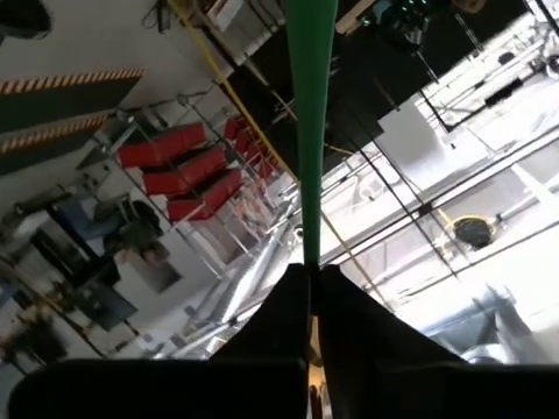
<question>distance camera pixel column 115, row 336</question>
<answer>12.2 feet.</answer>
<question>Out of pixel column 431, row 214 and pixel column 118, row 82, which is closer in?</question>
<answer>Pixel column 118, row 82.</answer>
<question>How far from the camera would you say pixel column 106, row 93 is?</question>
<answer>8.7 feet.</answer>
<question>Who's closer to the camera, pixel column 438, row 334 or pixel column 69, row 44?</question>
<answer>Pixel column 69, row 44.</answer>
